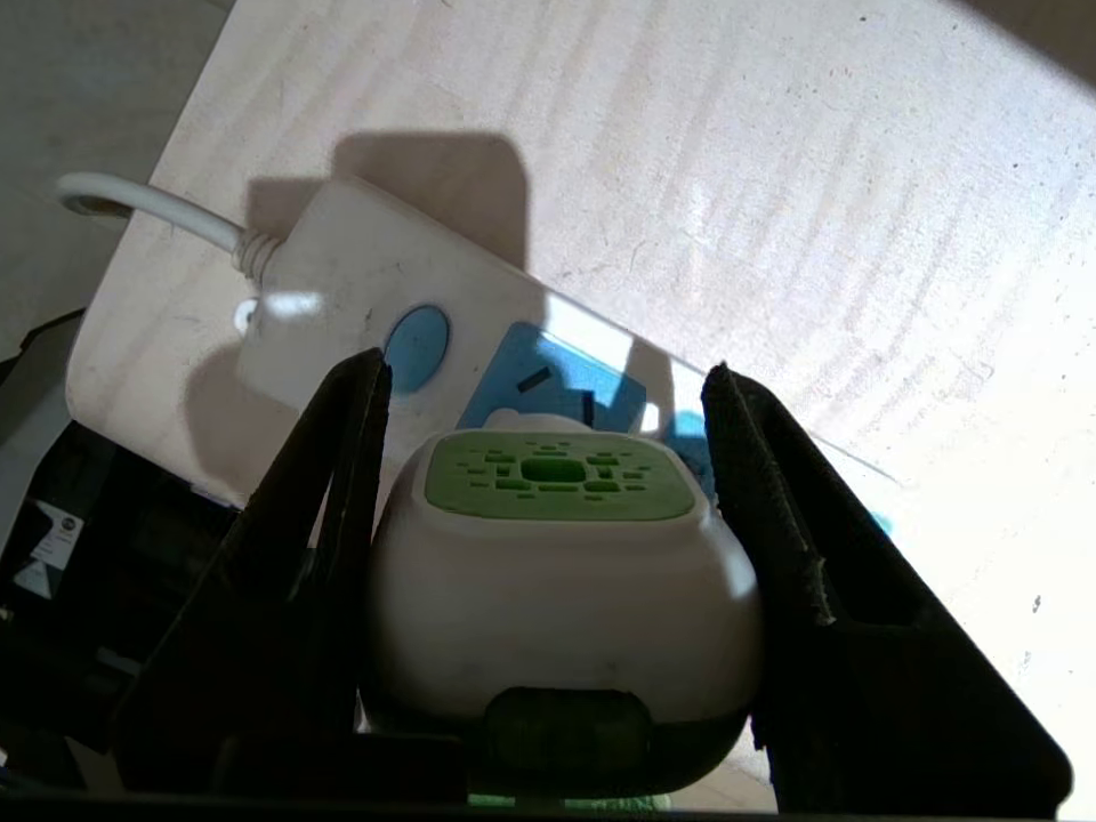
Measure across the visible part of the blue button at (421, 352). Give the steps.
Physical size ≈ 1.3 cm
Edges: (390, 335), (440, 363)
Size in pixels = sqrt((440 - 390)^2 + (363 - 335)^2) = 57 px
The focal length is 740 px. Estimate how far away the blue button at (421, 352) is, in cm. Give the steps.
Distance = focal length * physical size / size in pixels = 740 * 1.3 / 57 = 16.9 cm
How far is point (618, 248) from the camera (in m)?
0.192
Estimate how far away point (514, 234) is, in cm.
19.2
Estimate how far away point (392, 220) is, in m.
0.165
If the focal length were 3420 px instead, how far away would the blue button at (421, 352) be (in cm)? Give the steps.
Distance = focal length * physical size / size in pixels = 3420 * 1.3 / 57 = 78.0 cm
